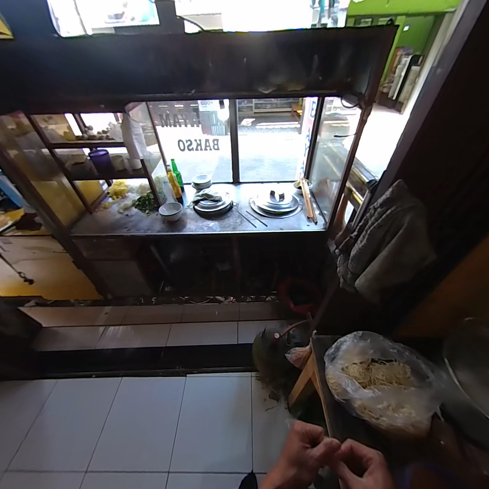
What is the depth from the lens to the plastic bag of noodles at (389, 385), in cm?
53.6
